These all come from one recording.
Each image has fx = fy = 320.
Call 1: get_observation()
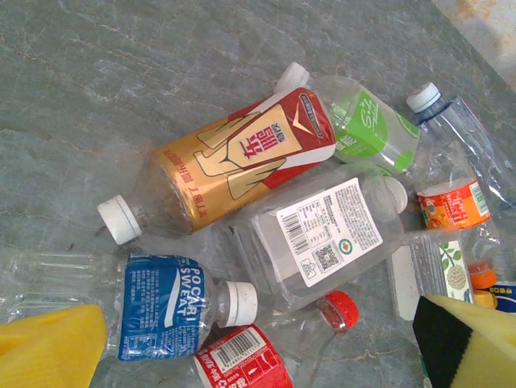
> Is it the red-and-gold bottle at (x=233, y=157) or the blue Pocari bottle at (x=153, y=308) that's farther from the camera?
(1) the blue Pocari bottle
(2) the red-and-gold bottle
2
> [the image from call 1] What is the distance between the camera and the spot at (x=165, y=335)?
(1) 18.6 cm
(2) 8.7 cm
1
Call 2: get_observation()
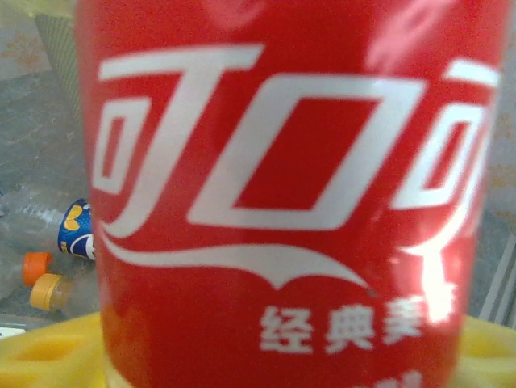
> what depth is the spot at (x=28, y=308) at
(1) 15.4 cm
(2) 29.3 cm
2
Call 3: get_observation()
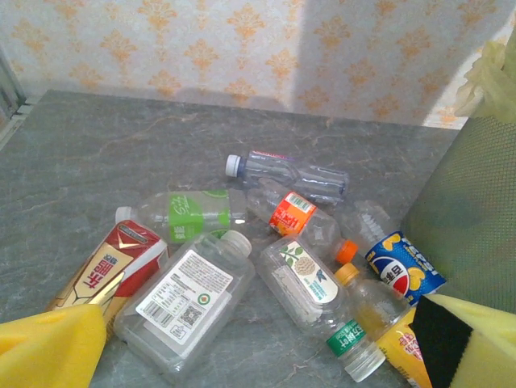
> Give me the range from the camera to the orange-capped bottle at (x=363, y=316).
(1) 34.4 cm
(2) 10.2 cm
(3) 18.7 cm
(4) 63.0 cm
1
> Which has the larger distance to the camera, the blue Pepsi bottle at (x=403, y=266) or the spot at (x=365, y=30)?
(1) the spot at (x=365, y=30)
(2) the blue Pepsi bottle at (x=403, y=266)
1
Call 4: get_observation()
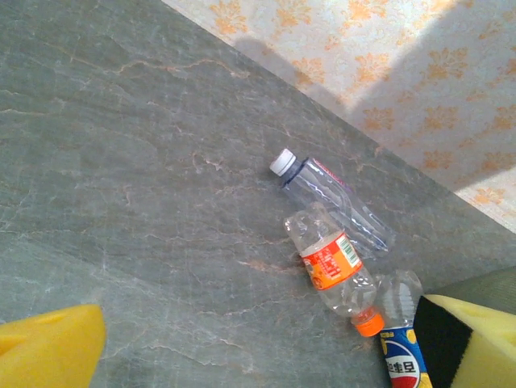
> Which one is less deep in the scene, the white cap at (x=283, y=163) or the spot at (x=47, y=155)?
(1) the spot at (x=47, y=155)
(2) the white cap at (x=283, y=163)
1
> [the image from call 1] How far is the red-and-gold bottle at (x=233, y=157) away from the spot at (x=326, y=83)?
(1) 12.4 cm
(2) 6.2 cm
1
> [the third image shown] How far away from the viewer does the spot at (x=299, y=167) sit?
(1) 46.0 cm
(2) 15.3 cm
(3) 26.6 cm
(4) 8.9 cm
1
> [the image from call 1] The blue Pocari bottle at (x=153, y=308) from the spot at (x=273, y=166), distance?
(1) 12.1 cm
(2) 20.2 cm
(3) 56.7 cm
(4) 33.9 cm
1
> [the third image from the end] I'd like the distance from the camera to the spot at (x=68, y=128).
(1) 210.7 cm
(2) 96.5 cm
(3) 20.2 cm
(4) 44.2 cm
4
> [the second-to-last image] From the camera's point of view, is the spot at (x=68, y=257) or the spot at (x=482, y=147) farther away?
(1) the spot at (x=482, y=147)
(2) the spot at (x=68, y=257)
2
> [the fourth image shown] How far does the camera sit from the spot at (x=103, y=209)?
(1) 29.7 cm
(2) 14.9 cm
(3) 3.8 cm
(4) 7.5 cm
1
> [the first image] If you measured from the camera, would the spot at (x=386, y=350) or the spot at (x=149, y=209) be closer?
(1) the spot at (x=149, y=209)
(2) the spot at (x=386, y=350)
1
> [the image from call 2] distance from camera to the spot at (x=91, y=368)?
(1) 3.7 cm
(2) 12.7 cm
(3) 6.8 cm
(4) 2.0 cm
3
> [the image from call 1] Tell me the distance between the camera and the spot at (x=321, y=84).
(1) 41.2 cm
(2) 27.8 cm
2
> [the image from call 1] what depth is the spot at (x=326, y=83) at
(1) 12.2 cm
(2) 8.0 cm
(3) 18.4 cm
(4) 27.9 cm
4
